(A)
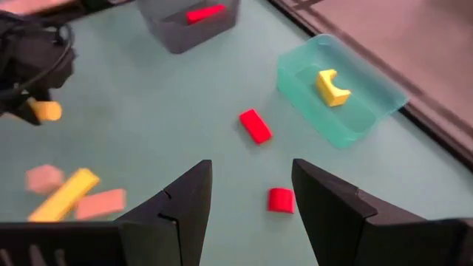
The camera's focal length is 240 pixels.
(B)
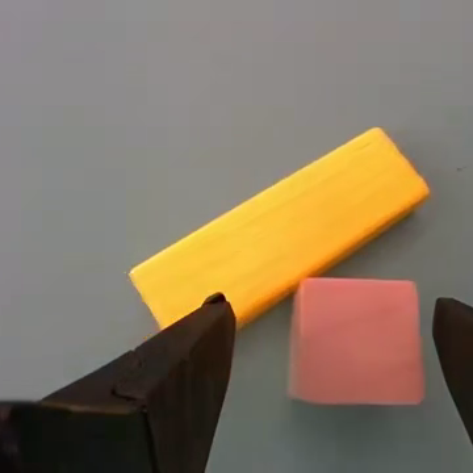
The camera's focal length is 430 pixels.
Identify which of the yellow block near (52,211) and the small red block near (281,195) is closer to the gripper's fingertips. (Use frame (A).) small red block
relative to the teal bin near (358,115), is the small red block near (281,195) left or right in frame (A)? left
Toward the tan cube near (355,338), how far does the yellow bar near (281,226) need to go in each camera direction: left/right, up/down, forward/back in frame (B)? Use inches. 0.7 to the right, 1.1 down and 0.8 back
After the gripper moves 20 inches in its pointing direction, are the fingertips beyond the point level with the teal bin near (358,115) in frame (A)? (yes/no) yes
